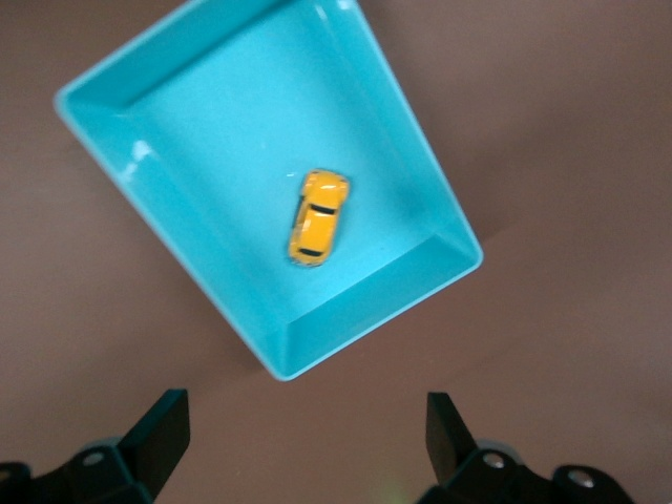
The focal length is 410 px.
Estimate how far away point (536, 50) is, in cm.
43.9
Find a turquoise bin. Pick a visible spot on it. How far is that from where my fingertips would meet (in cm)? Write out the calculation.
Where the fingertips would meet: pixel (311, 401), depth ≈ 16.4 cm
Turquoise bin: pixel (208, 116), depth ≈ 42.1 cm
Ahead = object depth - fingertip depth = 42.1 - 16.4 = 25.7 cm
Right of the fingertips ≈ -12.4 cm
Down from the fingertips ≈ -20.3 cm
Total distance = √(ahead² + right² + down²) = √(25.7² + (-12.4)² + (-20.3)²) = 35.0 cm
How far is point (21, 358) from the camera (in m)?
0.475
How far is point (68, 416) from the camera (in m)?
0.506
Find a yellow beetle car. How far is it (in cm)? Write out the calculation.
Pixel: (326, 189)
Opposite edges: (303, 263), (331, 172)
Span in pixels = √((331 - 303)² + (263 - 172)²) = 95 px
True span ≈ 10.6 cm
Depth = focal length × true span / span in pixels = 410 × 10.6 / 95 = 45.7 cm
